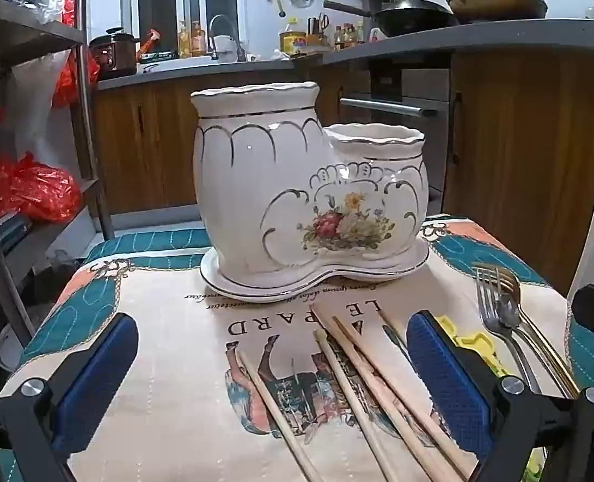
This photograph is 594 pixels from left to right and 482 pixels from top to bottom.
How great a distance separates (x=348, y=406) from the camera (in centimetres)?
16.0

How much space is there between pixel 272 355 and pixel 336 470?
86 mm

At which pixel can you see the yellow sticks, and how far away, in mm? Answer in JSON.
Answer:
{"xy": [472, 338], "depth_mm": 194}

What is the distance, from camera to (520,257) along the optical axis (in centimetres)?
50.9

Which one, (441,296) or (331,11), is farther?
(331,11)

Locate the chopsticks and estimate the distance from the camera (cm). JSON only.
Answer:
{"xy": [360, 417], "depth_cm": 15.1}

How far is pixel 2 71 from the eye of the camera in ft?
2.031

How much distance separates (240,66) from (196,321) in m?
1.480

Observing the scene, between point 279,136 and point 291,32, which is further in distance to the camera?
point 291,32

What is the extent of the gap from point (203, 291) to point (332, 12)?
1.991m

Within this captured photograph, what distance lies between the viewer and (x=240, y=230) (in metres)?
0.204

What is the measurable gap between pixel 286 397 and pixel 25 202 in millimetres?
591

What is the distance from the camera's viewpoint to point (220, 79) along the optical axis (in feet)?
4.673

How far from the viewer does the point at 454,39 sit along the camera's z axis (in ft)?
1.705

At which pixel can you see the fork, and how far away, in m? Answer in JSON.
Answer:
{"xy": [490, 311], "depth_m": 0.220}

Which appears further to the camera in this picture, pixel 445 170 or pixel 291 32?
pixel 291 32

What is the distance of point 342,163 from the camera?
215 mm

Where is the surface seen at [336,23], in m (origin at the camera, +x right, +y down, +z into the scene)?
(0.260, -1.269, 1.668)

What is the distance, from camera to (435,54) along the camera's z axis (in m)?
0.644

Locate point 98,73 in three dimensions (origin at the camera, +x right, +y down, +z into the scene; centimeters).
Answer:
(-88.7, -75.6, 118.6)
